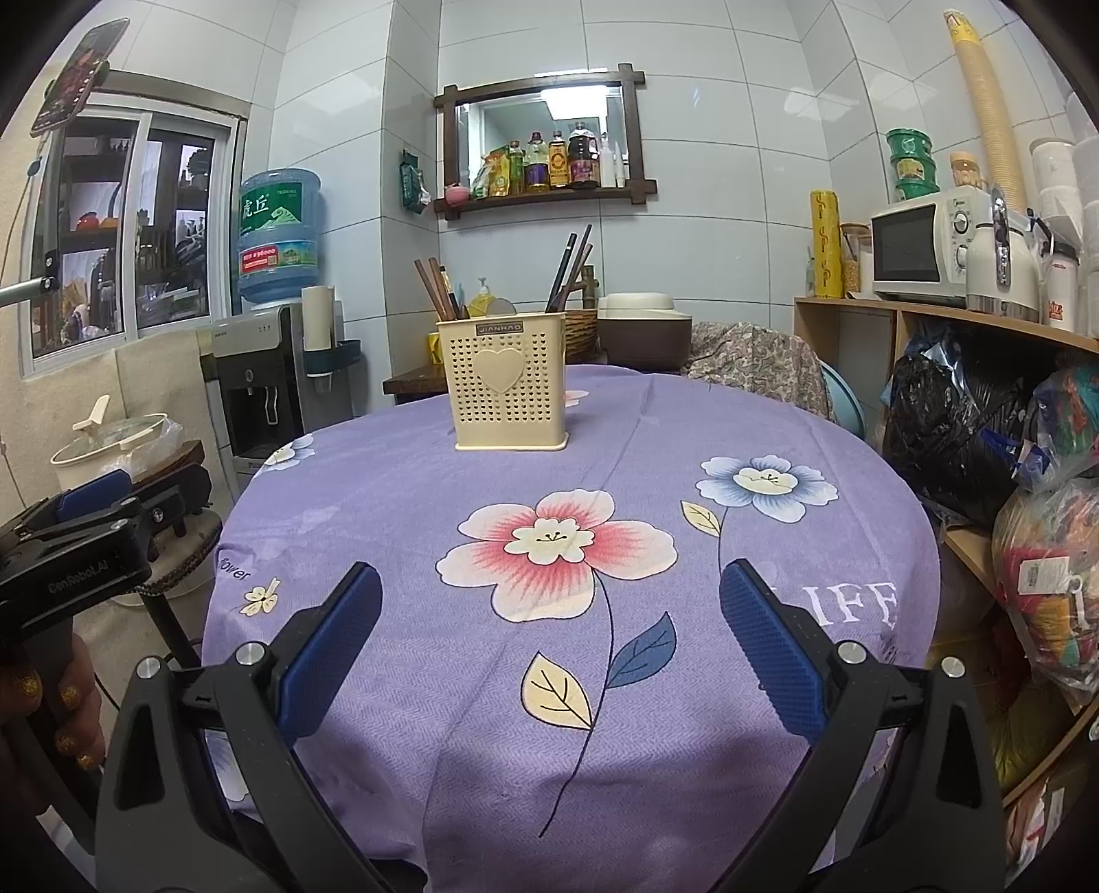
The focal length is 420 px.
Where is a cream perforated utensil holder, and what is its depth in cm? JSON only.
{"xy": [505, 364], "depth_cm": 45.7}
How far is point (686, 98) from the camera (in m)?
1.079
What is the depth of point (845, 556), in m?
0.241
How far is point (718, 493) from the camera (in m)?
0.356
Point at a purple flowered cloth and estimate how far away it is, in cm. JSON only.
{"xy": [551, 711], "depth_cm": 16.3}
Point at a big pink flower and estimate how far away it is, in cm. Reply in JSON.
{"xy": [540, 556], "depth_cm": 28.6}
